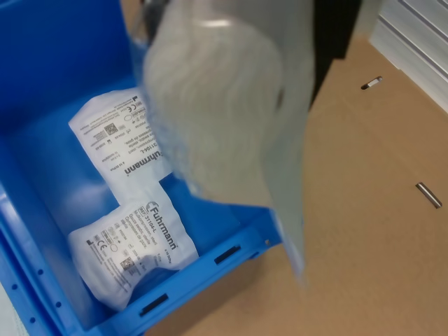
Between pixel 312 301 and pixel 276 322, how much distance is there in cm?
3.4

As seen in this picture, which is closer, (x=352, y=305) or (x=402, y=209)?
(x=352, y=305)

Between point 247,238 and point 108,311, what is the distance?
114mm

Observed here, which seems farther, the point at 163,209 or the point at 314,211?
the point at 314,211

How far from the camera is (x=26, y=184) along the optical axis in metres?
0.335

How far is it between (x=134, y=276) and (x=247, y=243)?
8.8cm

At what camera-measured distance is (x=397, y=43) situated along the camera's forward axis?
0.478 meters

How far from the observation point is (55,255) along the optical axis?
10.69 inches

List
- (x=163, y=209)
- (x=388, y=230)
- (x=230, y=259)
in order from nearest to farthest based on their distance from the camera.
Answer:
1. (x=230, y=259)
2. (x=163, y=209)
3. (x=388, y=230)

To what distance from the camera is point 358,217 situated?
38.0 centimetres

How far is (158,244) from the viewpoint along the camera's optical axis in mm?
326

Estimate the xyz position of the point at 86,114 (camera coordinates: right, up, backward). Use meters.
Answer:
(-0.114, 0.043, -0.357)

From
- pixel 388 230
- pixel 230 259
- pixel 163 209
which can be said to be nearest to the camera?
pixel 230 259

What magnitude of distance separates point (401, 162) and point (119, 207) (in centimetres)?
25.8

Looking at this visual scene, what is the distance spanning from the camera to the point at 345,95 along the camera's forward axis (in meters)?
0.441

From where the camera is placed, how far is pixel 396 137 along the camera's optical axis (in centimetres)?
41.8

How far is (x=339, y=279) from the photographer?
0.355 metres

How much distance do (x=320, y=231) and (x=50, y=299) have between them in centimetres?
22.5

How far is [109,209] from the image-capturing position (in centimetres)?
35.6

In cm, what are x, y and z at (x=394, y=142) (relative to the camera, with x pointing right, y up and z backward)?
(16.1, 2.4, -41.6)

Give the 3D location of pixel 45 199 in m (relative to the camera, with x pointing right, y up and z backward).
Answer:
(-0.146, -0.027, -0.355)

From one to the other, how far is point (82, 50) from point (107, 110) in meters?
0.053

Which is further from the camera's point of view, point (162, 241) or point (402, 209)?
point (402, 209)
